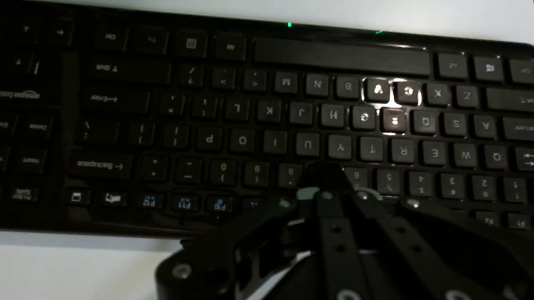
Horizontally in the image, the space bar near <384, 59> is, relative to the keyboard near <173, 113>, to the right.
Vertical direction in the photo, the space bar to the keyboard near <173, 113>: down.
